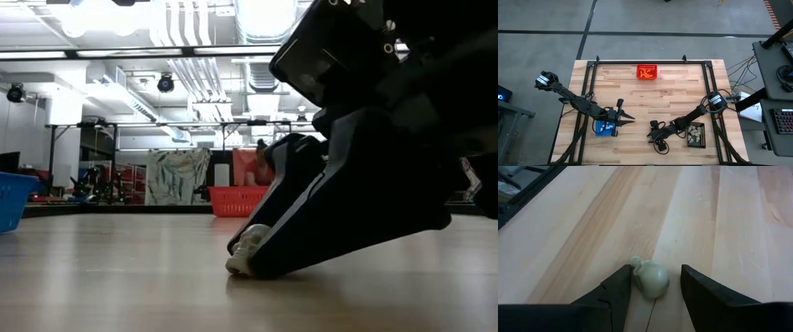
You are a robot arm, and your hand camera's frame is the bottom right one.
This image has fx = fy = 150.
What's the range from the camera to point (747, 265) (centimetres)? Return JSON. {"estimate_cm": 11.6}
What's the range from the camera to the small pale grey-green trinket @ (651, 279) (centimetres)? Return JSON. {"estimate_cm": 9.4}
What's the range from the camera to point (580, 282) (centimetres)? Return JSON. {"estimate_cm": 10.9}
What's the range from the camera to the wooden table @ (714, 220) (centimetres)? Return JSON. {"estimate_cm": 14.1}
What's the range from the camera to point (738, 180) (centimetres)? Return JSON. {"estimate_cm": 17.5}
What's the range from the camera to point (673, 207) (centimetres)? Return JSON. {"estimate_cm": 15.1}
